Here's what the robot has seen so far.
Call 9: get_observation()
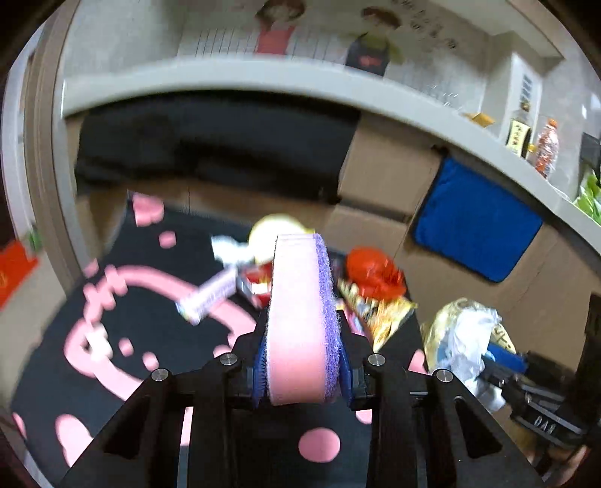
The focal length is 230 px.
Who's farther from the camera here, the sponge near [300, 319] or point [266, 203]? The farther one is point [266, 203].
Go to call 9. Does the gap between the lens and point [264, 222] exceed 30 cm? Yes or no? Yes
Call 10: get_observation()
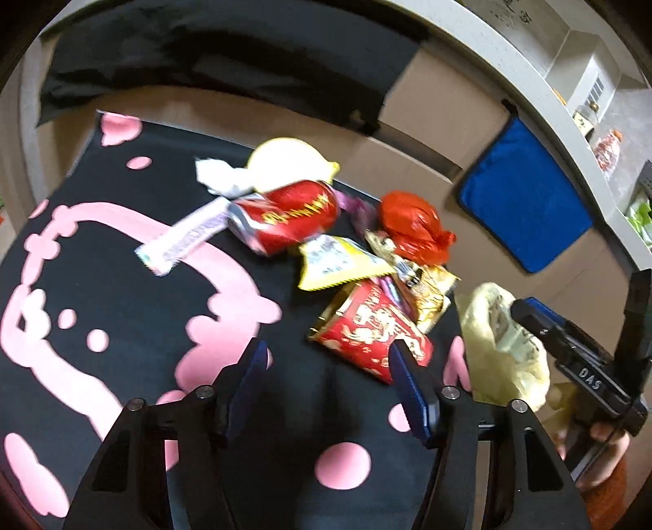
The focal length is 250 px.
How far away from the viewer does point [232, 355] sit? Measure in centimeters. Roughly 17.4 cm from the viewpoint.
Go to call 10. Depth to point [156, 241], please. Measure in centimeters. Depth: 20.0 cm.
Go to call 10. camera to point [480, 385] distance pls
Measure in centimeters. 25.5 cm.
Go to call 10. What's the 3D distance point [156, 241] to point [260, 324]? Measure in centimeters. approx 13.2 cm
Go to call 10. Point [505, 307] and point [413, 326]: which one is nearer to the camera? Point [413, 326] is nearer the lens.
